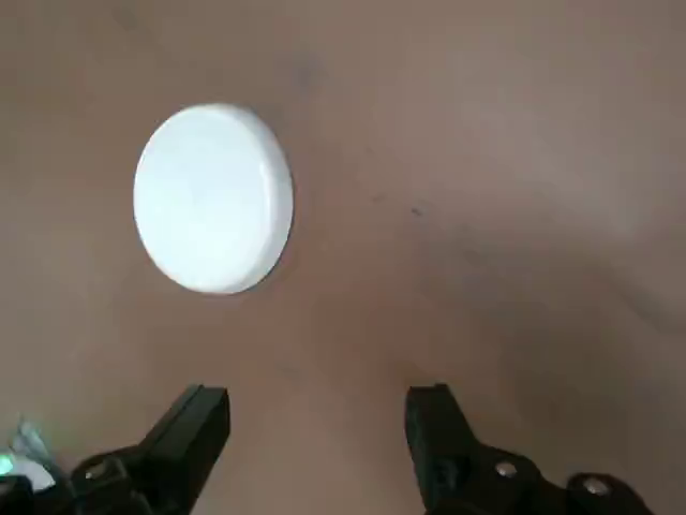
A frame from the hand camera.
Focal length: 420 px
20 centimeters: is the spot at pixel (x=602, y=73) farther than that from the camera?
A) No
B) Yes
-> B
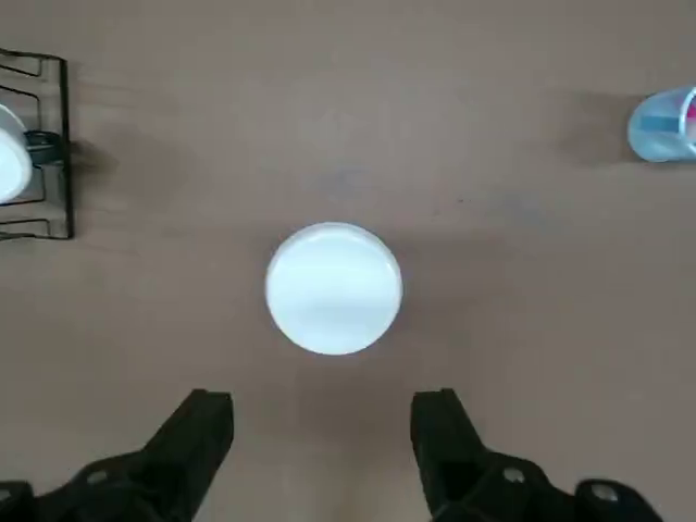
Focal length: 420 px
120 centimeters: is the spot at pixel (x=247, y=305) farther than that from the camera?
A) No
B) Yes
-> A
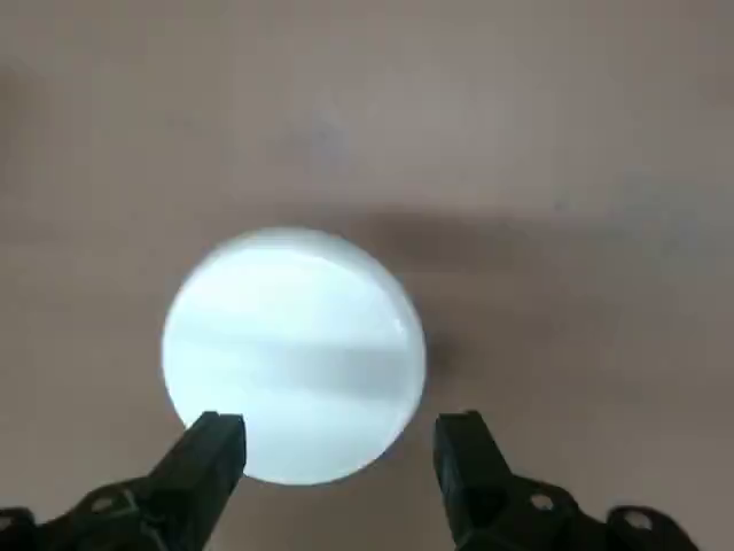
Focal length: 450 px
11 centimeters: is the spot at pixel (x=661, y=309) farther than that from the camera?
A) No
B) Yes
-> B
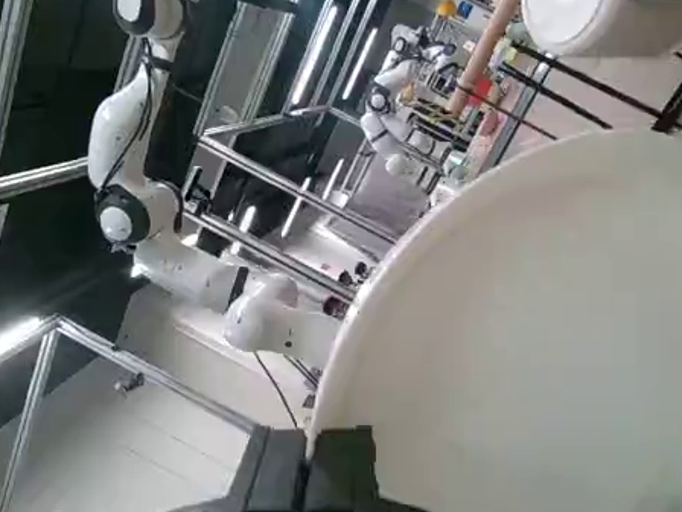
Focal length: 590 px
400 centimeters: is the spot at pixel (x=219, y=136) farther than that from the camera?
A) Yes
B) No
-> B
